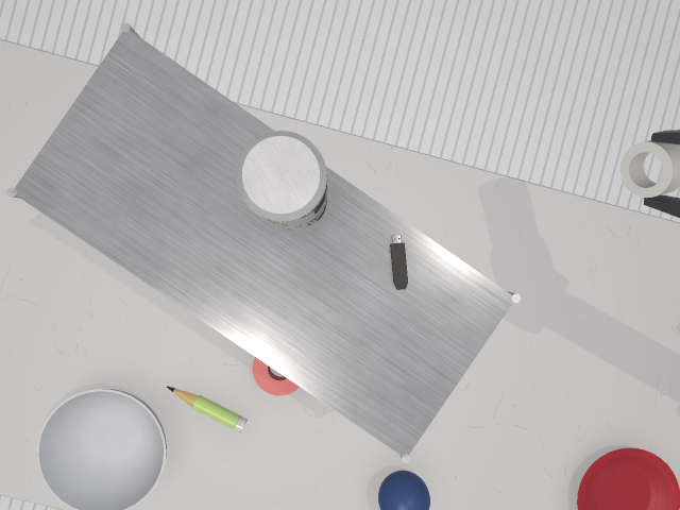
Which is farther out, pixel (461, 119) or the bowl located at (101, 451)?
Answer:
pixel (461, 119)
Camera-to-marker located at (211, 409) range?
Answer:
608 millimeters
Find the depth of pixel (73, 146).
Answer:
398 millimeters
How far is pixel (154, 265) from me, looking through this camera?
Answer:
401 millimeters
Quick one: pixel (623, 62) or the can located at (284, 180), which is farther out from the camera?
Answer:
pixel (623, 62)
what depth is pixel (98, 507) at
Answer:
581 millimeters
I'd like the distance from the camera to pixel (113, 392).
Answer:
570 millimeters
